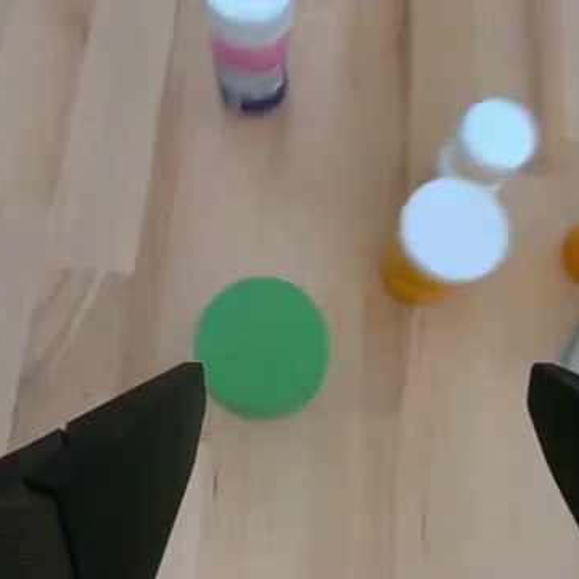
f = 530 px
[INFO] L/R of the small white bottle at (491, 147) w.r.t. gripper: right
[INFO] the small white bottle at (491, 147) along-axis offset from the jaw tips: 13.6 cm
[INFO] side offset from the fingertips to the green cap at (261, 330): left by 3.1 cm
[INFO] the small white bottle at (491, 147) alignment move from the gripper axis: right by 6.1 cm, up by 3.6 cm
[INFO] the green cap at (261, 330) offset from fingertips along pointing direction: 5.7 cm
